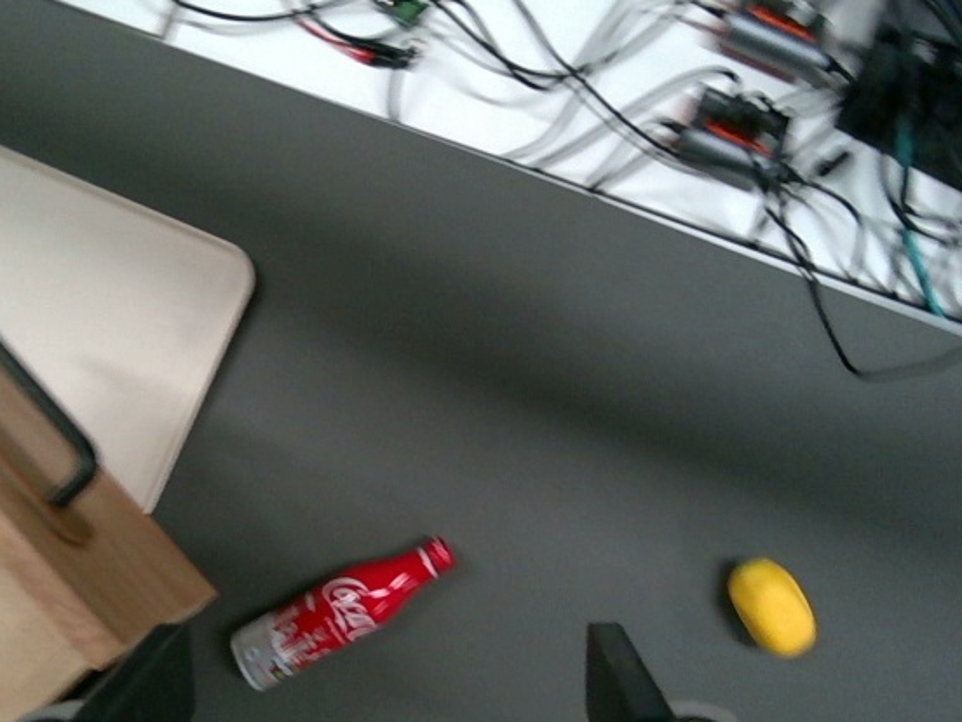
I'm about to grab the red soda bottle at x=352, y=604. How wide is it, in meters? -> 0.052 m
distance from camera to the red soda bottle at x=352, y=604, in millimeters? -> 543 mm
